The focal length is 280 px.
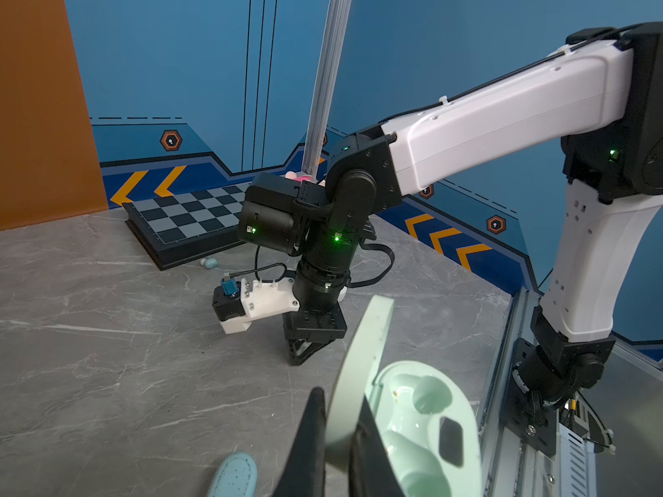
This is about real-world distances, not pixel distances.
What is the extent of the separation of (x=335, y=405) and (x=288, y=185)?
23.5cm

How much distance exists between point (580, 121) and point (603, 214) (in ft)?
0.34

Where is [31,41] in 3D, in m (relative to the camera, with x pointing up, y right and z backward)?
(0.276, -0.426, -0.399)

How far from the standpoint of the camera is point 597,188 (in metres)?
0.27

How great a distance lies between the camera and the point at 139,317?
1.289 feet

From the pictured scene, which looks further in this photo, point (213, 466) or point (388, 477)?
point (213, 466)

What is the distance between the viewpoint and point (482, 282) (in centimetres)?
67.4

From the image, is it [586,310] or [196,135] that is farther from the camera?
[196,135]

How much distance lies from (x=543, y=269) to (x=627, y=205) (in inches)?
18.83

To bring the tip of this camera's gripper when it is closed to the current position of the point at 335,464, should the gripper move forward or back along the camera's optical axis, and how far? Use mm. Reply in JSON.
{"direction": "back", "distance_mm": 31}

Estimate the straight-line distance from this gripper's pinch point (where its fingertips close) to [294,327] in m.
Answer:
0.22

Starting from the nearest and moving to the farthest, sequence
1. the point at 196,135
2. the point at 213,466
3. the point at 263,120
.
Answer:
the point at 213,466 → the point at 196,135 → the point at 263,120

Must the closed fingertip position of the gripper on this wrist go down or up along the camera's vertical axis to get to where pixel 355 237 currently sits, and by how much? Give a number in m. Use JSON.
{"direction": "up", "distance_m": 0.060}

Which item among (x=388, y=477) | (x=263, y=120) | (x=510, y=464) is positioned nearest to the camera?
(x=388, y=477)

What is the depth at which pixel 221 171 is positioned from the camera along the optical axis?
2.460 ft

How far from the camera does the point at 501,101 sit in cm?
21.8

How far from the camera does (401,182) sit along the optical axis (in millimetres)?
247

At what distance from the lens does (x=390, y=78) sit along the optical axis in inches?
29.36

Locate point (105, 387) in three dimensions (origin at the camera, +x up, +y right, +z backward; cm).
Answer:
(-14.5, -25.2, -31.8)

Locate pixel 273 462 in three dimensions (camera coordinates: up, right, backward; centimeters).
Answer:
(-21.1, -6.1, -29.9)

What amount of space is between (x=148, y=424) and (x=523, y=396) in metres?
0.51

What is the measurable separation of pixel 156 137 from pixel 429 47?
0.66 m

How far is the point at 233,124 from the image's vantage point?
711mm

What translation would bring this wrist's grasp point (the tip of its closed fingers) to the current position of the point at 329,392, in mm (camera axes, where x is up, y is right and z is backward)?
(-129, -4, -277)

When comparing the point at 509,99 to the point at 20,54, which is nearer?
the point at 509,99

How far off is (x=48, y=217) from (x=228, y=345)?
1.404 ft

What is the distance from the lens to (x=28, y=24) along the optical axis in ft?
1.28
